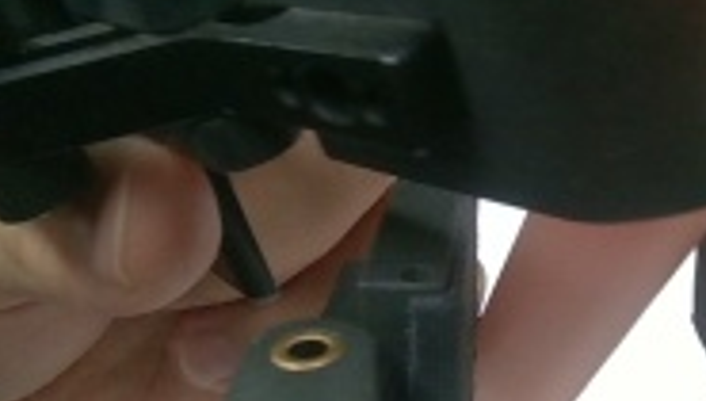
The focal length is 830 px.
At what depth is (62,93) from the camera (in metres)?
0.066

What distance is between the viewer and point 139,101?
6.6 centimetres

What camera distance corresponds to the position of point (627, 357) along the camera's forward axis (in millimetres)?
260

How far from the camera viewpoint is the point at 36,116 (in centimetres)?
6.8

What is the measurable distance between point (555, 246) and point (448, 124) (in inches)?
1.79

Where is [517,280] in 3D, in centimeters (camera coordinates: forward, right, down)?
(9.8, 2.0, 1.0)

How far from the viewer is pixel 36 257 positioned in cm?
8.9

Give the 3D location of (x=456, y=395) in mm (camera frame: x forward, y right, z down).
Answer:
(83, 11, 19)

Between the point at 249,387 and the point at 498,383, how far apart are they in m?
0.044

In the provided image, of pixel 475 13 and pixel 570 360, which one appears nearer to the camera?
pixel 475 13

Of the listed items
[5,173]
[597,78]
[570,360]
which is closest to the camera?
[597,78]

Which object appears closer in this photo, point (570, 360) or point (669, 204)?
point (669, 204)

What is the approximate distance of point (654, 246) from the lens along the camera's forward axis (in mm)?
87

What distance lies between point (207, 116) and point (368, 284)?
0.027m

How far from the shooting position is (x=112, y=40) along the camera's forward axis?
0.067 m

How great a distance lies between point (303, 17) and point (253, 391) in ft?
0.112

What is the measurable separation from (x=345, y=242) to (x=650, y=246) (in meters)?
0.059

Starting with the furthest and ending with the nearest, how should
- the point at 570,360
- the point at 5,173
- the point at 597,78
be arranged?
the point at 570,360 → the point at 5,173 → the point at 597,78

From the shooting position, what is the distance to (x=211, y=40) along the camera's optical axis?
0.061 meters

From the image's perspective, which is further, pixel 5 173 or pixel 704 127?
pixel 5 173

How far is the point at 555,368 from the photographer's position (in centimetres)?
10.4

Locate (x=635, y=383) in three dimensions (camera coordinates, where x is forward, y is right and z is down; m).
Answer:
(0.249, 0.087, 0.057)
